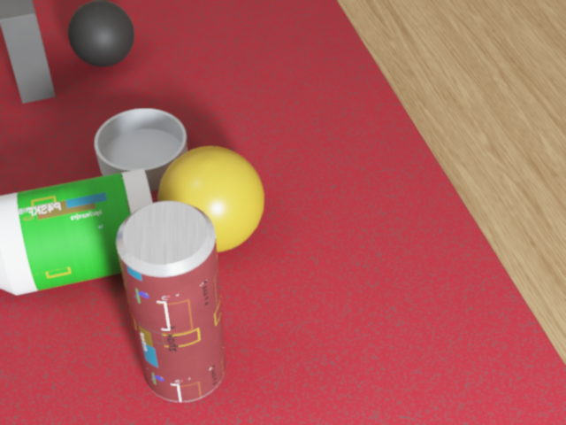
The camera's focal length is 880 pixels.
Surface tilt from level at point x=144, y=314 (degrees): 90°
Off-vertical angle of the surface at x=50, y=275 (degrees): 1°
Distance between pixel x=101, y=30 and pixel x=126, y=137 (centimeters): 9.9 cm
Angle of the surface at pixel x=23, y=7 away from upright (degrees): 90°
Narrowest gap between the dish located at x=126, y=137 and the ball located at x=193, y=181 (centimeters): 2.7 cm
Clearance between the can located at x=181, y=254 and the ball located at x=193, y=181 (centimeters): 5.2 cm
